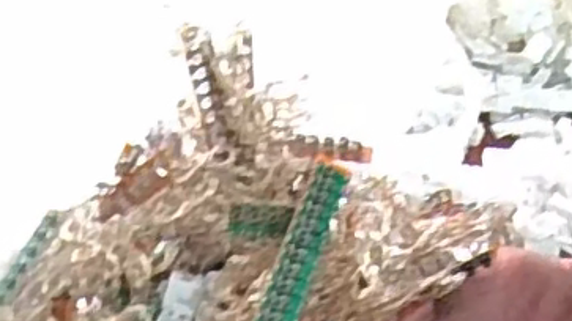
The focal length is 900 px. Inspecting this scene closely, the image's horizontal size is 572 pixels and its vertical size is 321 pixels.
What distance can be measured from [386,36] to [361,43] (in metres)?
0.03

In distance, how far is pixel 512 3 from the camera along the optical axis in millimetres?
857

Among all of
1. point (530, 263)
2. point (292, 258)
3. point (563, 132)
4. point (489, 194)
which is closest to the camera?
point (292, 258)

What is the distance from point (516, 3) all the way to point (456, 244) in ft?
1.40

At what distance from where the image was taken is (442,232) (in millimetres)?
499

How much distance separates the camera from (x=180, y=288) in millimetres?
537

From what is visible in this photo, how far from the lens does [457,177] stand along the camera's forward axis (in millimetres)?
687

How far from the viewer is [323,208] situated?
489 mm

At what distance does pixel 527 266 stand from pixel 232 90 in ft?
0.70

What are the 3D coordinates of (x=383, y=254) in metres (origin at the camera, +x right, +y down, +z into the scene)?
(0.051, 0.049, 0.469)

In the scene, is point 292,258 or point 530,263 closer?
point 292,258

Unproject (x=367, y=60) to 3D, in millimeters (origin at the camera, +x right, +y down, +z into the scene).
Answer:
(74, -91, 816)

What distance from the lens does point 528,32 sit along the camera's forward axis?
85.0 cm

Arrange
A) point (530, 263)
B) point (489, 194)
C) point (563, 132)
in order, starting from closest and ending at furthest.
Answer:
point (530, 263)
point (489, 194)
point (563, 132)

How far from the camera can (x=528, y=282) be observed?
517mm

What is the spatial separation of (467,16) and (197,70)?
36.8cm

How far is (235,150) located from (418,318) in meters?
0.17

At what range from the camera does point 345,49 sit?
2.704 ft

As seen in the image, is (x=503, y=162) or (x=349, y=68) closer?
(x=503, y=162)

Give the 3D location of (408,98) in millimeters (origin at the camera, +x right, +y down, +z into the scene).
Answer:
(107, -54, 783)

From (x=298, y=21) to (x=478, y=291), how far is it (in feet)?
1.36

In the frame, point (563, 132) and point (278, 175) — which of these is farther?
point (563, 132)

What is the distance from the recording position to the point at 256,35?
833 mm
